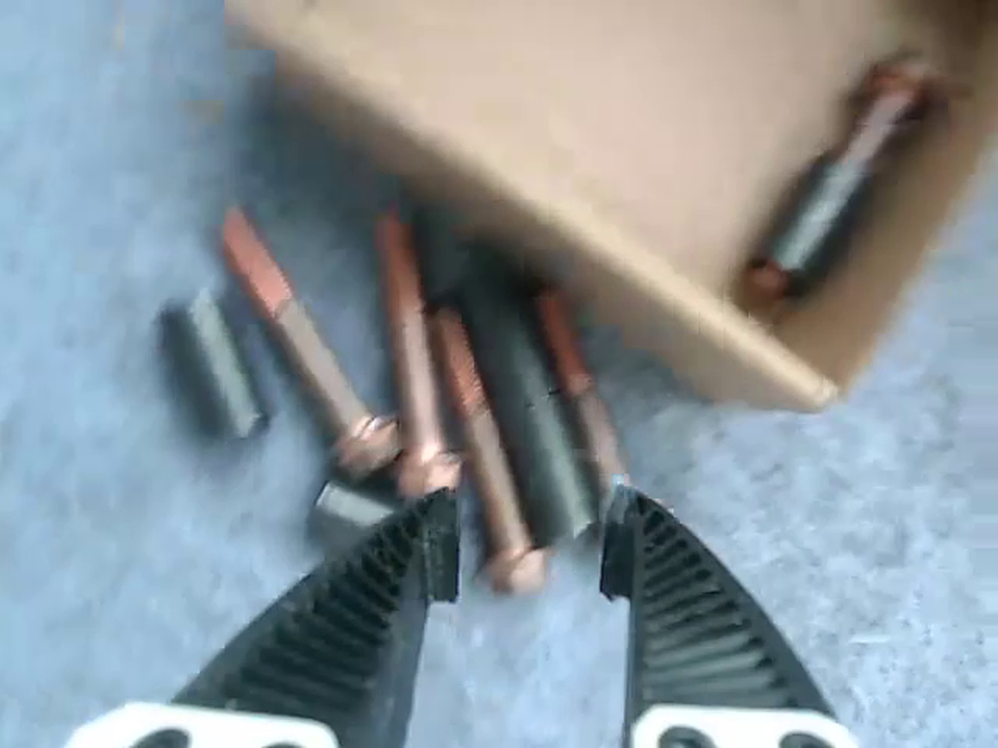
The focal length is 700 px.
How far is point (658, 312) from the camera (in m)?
0.15
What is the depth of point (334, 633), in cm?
8.9
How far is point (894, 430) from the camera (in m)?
0.20
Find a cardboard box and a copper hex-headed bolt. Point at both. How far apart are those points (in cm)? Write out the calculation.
Cardboard box: at (629, 136), depth ≈ 19.0 cm
Copper hex-headed bolt: at (365, 444), depth ≈ 17.0 cm
Offset in the image plane ≈ 10.6 cm
Depth offset = 19.0 - 17.0 = 2.0 cm
Total distance = sqrt(offset in the image plane^2 + depth offset^2) = sqrt(10.6^2 + 2.0^2) = 10.8 cm
